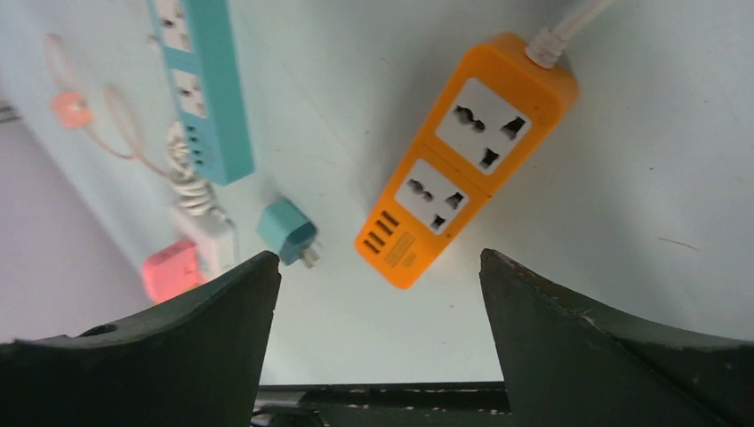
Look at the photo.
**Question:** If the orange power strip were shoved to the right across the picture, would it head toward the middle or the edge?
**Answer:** the edge

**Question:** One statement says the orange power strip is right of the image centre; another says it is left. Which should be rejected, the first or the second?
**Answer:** the second

